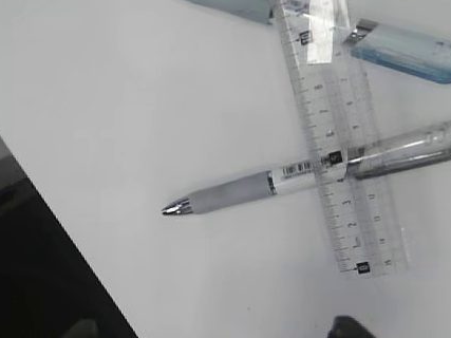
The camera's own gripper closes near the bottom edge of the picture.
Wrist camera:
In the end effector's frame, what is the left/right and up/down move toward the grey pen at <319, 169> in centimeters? 5.0cm right, 0.2cm up
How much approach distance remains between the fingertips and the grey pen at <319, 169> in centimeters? 11.5cm
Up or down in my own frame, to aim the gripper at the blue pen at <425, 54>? up
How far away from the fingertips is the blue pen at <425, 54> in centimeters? 15.1cm
